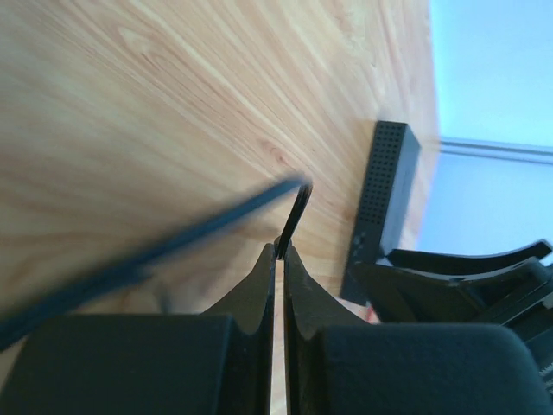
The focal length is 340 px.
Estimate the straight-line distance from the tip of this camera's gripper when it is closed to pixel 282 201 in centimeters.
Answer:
3.7

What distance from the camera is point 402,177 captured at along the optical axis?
30.0 centimetres

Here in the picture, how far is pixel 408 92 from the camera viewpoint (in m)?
0.37

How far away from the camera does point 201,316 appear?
3.4 cm

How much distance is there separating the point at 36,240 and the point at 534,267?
215 millimetres

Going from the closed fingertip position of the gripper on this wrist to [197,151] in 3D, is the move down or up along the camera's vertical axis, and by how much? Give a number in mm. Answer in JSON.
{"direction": "up", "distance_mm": 41}

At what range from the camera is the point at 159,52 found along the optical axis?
97mm

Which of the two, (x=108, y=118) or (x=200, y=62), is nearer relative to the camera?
(x=108, y=118)

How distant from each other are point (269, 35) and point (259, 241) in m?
0.09

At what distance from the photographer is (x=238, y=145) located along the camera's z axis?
0.14 metres

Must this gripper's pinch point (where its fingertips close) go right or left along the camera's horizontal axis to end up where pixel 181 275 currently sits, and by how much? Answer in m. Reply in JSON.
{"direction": "left", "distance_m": 0.036}

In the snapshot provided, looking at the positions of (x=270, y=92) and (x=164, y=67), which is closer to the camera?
(x=164, y=67)

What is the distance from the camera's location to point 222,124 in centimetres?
12.6

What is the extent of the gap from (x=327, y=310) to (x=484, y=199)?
768mm

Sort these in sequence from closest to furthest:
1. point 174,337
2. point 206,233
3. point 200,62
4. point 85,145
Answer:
point 174,337, point 85,145, point 200,62, point 206,233

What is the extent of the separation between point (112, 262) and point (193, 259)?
3.4 centimetres

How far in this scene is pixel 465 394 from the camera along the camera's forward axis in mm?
29

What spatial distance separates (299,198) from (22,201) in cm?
12.4

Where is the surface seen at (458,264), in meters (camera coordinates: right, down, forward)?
(0.147, 0.045, 0.279)

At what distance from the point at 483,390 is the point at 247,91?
0.13 metres

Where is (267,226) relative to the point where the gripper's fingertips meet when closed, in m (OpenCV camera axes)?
(-0.006, -0.012, 0.020)

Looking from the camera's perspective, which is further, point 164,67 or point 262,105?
point 262,105

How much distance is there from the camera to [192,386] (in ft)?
0.10

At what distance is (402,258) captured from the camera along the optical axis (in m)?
0.31

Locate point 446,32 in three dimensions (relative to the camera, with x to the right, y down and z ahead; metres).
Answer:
(0.210, -0.227, 0.426)

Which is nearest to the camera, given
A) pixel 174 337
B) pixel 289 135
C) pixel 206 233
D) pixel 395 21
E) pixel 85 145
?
pixel 174 337

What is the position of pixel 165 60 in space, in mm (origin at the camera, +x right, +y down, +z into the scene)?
(-35, -44, 99)
